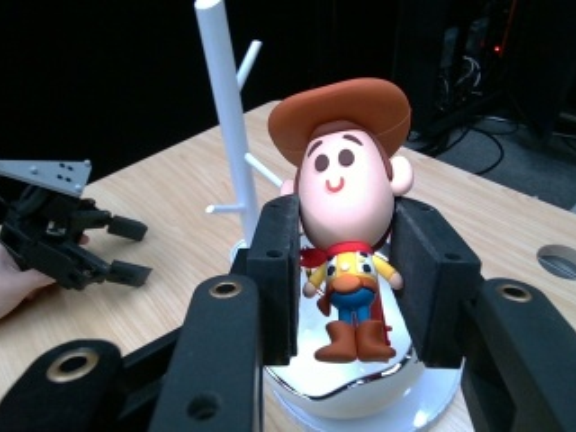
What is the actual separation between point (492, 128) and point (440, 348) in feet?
6.445

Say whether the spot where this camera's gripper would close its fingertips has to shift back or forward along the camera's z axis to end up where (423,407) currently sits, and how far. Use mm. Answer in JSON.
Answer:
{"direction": "forward", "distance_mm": 167}

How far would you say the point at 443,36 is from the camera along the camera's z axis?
136.5 cm

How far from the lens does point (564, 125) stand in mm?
1711

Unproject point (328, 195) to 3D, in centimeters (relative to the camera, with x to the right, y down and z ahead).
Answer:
(1.0, -0.5, 9.6)

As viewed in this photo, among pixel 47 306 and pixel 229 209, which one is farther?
pixel 47 306

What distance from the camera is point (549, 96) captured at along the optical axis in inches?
52.25

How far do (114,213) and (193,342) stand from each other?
20.29 inches

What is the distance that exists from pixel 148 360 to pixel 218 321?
1.5 cm

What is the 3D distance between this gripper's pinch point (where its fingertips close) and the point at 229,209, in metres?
0.247

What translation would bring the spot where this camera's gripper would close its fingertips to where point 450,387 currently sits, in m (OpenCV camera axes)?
(0.107, 0.123, 0.175)

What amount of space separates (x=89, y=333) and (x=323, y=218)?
1.203 ft

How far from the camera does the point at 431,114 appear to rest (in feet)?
5.092

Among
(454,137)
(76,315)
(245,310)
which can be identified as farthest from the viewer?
(454,137)

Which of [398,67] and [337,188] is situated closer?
[337,188]

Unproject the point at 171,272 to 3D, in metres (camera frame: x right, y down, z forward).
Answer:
(-0.125, 0.062, 0.434)

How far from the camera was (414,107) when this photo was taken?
1.574m

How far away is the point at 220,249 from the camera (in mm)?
452

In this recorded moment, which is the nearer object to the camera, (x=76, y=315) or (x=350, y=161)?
(x=350, y=161)

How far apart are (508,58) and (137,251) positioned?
1839 millimetres

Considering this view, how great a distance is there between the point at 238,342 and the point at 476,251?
0.403 metres

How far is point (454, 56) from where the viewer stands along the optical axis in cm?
158.2

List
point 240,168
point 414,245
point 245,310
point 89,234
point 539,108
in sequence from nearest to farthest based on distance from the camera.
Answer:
point 245,310
point 414,245
point 240,168
point 89,234
point 539,108

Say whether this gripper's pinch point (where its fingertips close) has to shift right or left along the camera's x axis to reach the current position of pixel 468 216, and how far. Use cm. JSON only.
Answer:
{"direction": "right", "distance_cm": 19.5}

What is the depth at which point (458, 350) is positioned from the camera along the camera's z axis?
7.8 centimetres

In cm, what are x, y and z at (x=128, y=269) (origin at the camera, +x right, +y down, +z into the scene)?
(-15.7, 5.3, 39.8)

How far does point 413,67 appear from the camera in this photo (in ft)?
4.868
